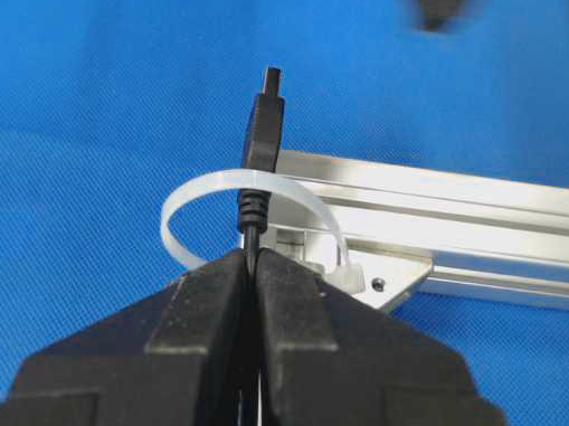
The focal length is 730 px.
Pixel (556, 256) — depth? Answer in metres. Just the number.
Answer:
0.216
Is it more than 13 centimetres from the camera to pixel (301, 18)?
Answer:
yep
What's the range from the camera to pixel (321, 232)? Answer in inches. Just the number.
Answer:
8.2
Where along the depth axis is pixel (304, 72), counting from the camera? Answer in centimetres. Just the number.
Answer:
28.2
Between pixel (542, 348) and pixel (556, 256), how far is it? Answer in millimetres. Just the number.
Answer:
34
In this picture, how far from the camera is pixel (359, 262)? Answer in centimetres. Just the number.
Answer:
21.0
